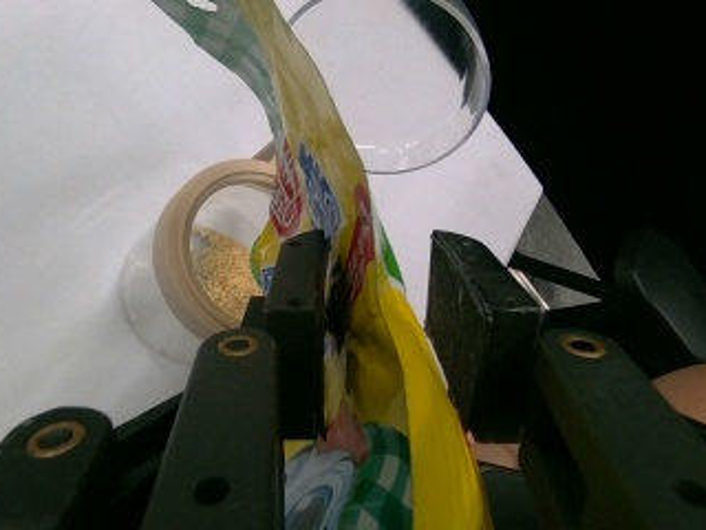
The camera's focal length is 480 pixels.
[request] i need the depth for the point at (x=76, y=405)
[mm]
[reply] 220 mm
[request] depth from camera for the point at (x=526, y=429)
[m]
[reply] 0.080 m
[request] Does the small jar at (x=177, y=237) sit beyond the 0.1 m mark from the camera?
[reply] yep
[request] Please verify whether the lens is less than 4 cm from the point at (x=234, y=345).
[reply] nope
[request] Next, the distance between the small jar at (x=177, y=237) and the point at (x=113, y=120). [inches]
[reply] 5.1 in
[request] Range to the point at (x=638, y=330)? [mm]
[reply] 394 mm
